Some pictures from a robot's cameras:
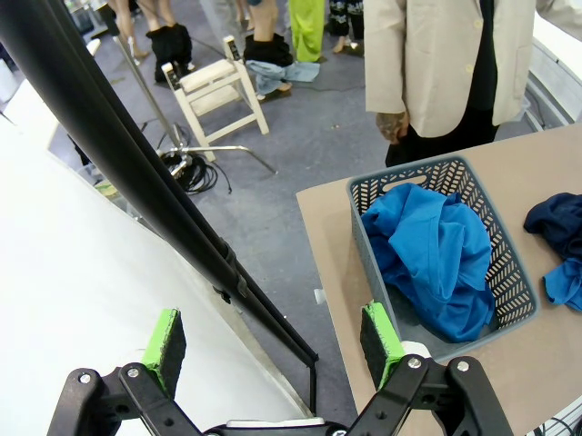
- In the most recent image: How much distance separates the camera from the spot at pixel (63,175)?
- Around 88.1cm
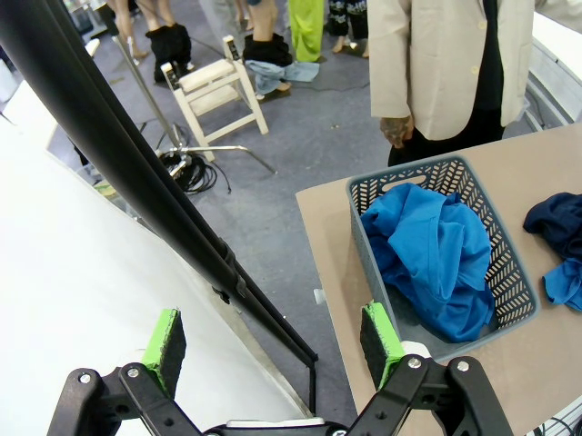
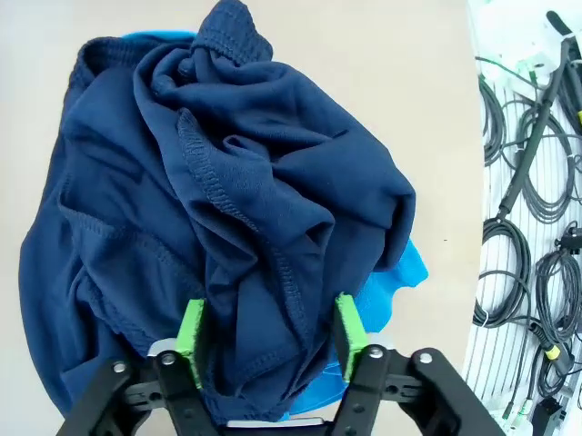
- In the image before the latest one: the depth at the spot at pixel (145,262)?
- Around 105.7cm
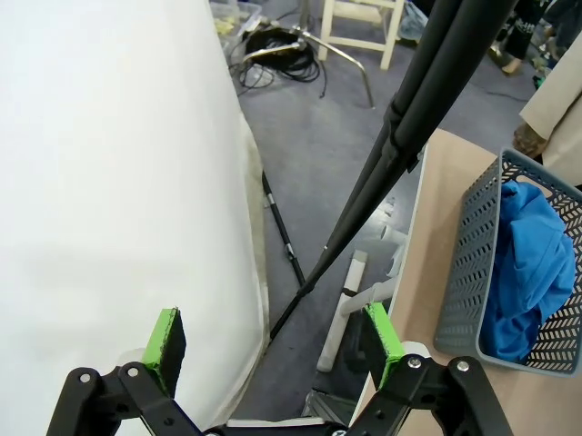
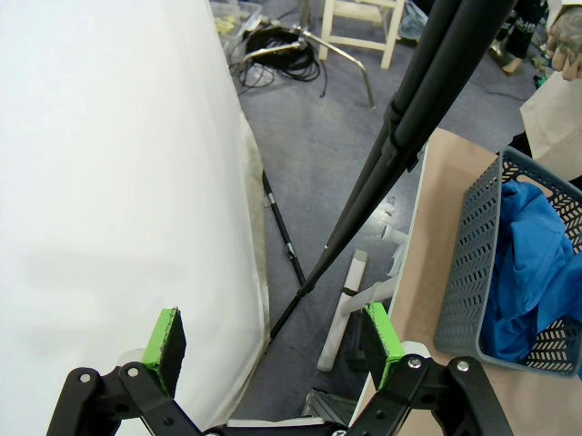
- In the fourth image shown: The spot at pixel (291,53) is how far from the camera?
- Around 165.8cm
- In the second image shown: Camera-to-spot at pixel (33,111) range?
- Around 109.0cm
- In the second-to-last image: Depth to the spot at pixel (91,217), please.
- Around 29.1cm
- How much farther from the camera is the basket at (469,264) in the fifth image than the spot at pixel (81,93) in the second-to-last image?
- 13.2cm
